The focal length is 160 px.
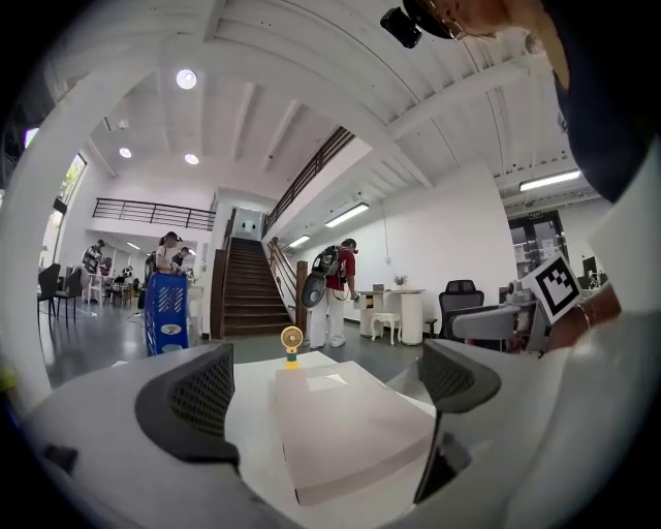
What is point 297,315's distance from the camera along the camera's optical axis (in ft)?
8.619

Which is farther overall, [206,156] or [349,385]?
[206,156]

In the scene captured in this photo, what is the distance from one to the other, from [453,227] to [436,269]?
67.6 cm

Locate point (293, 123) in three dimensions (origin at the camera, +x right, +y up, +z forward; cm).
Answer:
(-134.6, 508.9, 433.8)

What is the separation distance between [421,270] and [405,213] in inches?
42.66

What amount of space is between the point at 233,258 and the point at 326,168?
374.2 cm

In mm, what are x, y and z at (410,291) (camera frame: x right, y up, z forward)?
(1068, -358, 1957)

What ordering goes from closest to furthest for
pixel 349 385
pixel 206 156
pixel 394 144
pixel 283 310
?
pixel 349 385
pixel 394 144
pixel 283 310
pixel 206 156

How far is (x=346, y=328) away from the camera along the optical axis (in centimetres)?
313.2

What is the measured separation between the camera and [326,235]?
465.6 centimetres

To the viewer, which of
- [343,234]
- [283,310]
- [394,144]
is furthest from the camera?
[343,234]

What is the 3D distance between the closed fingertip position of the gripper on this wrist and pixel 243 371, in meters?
0.578

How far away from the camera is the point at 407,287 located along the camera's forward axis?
248.3cm

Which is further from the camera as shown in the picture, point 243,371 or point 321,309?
point 321,309

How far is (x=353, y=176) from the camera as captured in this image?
207.3 cm

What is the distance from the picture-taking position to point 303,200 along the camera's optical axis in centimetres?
305.2

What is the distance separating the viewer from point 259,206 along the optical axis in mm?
7204

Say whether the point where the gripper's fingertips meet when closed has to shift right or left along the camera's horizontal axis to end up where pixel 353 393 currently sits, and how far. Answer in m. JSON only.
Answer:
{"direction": "right", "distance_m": 0.041}

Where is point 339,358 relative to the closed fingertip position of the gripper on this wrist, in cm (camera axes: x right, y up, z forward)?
(8.3, -103.1, 155.2)

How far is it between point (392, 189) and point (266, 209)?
6.771m

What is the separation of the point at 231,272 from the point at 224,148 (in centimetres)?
564.7

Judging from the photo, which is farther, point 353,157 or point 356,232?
point 356,232

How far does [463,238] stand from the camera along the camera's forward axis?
1.804m

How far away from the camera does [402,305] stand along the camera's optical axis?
2.107 m

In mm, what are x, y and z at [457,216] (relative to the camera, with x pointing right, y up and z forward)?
(1854, 726, 1880)

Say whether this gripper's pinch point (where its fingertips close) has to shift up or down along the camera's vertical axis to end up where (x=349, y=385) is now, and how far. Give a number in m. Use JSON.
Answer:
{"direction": "down", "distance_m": 0.235}

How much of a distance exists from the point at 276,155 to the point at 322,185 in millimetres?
5349
